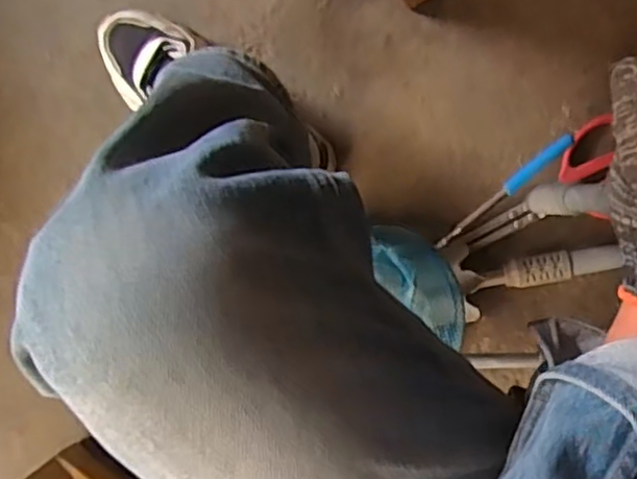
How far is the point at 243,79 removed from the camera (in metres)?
0.59

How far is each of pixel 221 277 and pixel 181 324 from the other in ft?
0.08

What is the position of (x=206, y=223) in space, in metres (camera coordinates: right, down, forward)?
(-0.043, -0.006, 0.289)

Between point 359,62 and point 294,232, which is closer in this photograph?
point 294,232

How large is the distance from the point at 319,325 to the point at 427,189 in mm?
435

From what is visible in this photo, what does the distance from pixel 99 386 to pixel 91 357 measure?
0.039ft

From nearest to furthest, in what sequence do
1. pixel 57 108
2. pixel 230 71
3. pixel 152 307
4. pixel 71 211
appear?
pixel 152 307
pixel 71 211
pixel 230 71
pixel 57 108

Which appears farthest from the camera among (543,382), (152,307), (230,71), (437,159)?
(437,159)

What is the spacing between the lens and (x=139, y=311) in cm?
26.7

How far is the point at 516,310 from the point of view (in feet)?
2.32

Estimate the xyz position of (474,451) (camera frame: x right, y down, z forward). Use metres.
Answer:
(0.078, 0.105, 0.333)

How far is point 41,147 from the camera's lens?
2.612ft

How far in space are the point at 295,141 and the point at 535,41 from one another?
0.27m

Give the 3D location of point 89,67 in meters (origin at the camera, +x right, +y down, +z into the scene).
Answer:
(-0.235, -0.180, 0.785)

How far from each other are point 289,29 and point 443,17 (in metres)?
0.16

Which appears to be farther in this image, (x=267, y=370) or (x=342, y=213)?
(x=342, y=213)

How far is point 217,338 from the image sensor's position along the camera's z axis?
0.27 metres

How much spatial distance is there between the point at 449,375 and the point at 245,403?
0.12 m

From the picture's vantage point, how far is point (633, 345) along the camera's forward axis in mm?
301

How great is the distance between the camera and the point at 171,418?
27.4 centimetres

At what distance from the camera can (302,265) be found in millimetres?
303

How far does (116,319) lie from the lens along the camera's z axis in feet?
0.88
